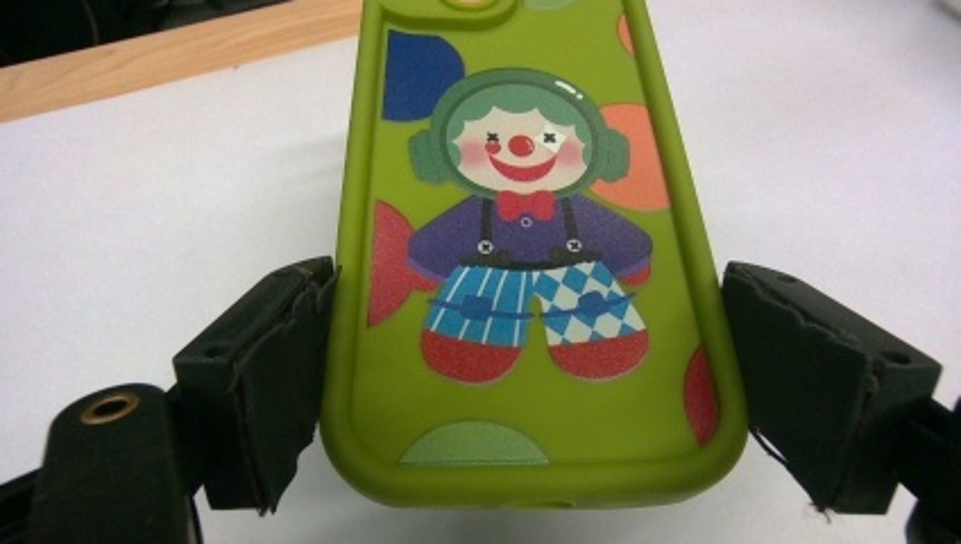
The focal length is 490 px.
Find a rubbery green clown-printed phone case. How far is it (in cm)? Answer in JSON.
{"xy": [531, 388], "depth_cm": 8.3}
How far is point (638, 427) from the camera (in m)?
0.083
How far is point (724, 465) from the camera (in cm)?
8.0
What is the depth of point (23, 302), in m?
0.194
